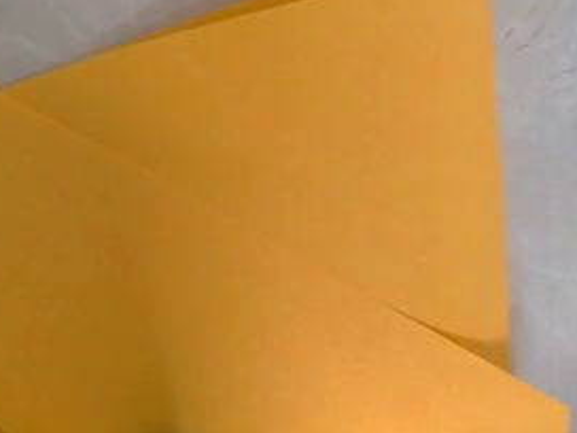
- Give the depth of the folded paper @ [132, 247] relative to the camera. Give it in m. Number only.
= 0.080
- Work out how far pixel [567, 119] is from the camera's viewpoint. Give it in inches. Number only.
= 4.5
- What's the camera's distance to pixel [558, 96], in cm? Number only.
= 11.3
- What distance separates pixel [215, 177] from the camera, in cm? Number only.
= 8.3
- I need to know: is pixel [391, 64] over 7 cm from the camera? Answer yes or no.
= yes
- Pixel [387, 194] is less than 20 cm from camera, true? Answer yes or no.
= yes
